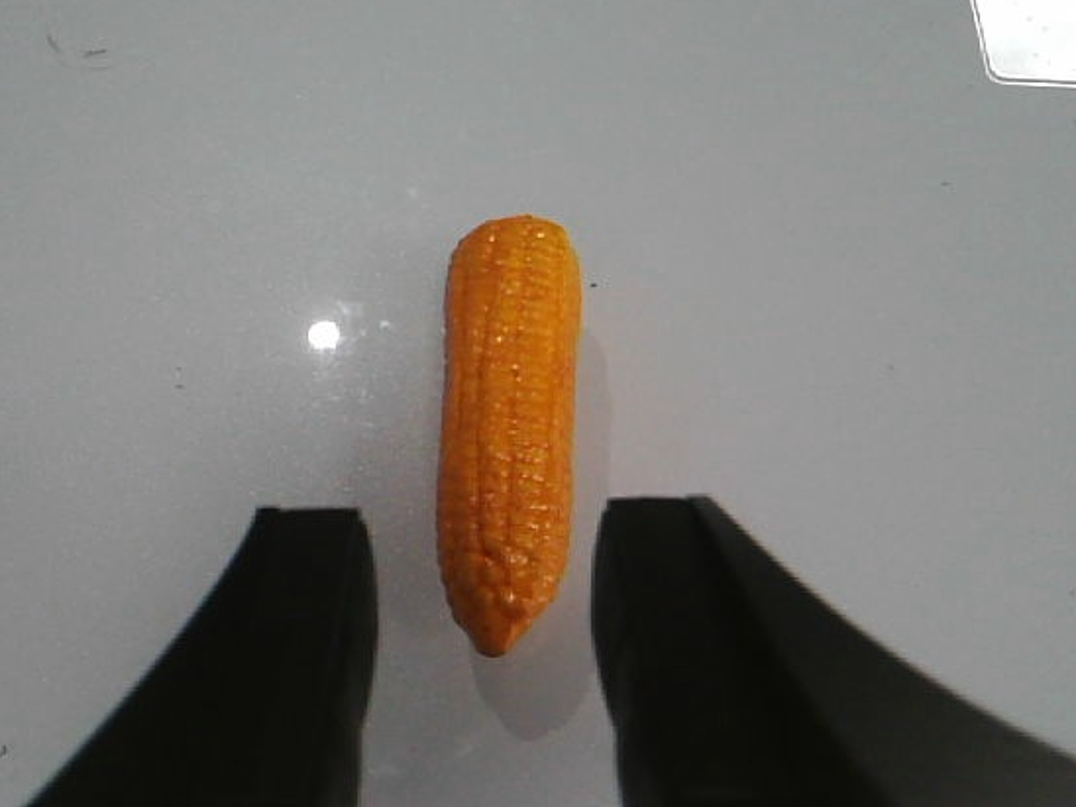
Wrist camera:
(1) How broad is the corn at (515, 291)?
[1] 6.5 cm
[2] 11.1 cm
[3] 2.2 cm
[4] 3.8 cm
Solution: 4
